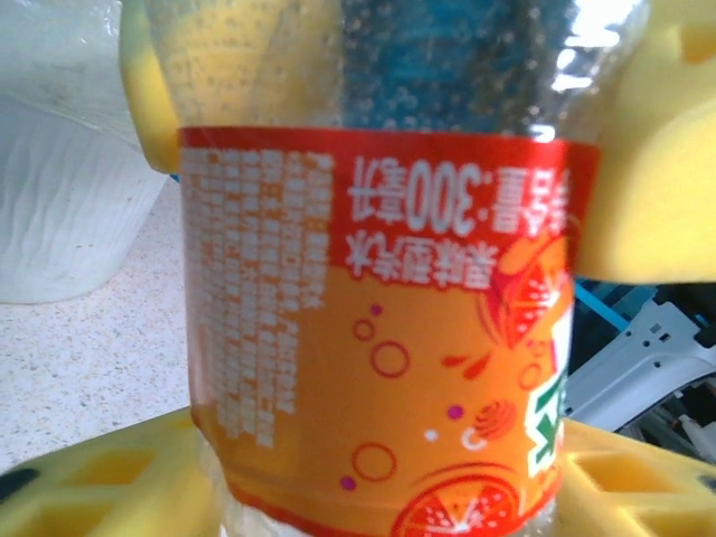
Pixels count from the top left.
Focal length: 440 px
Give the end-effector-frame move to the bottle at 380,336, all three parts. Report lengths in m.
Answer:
0.00 m to the right, 0.04 m up, 0.02 m back
